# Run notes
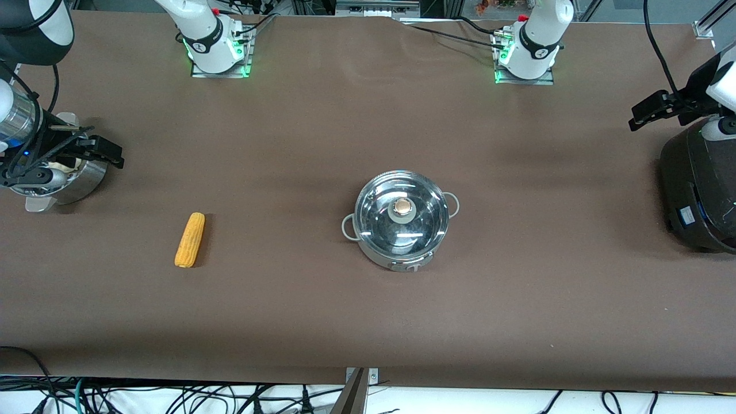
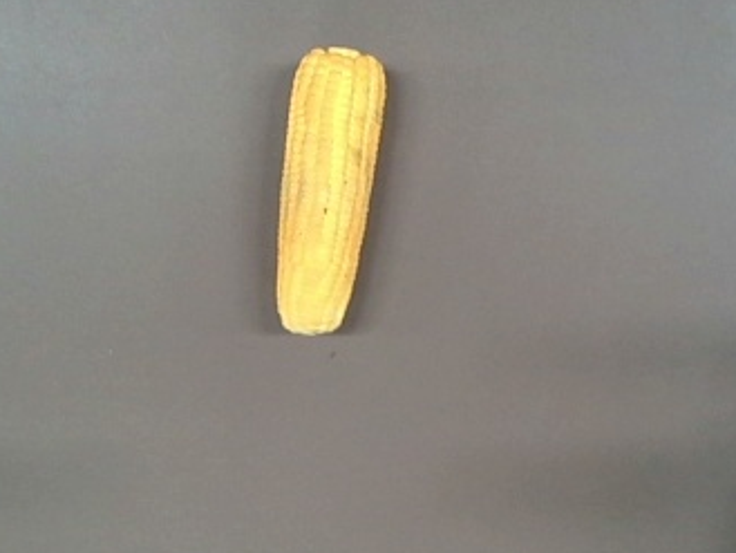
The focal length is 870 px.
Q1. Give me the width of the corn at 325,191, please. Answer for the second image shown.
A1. 50 mm

